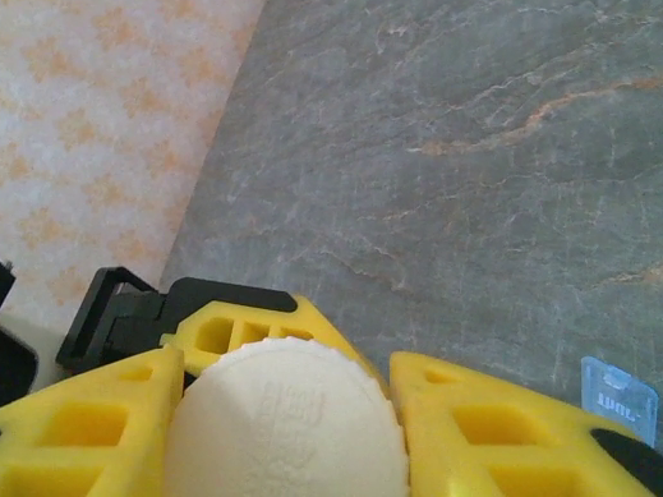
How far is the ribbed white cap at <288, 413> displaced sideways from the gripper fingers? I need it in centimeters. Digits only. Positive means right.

-0.1

